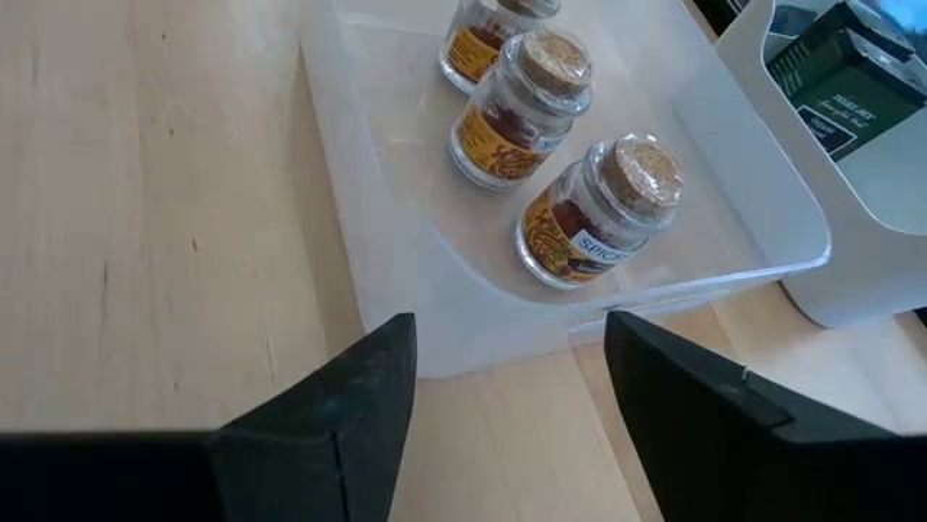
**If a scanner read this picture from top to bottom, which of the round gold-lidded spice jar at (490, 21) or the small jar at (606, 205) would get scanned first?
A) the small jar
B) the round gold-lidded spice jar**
B

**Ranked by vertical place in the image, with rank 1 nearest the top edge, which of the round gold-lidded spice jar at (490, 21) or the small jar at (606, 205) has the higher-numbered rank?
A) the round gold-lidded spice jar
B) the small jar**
B

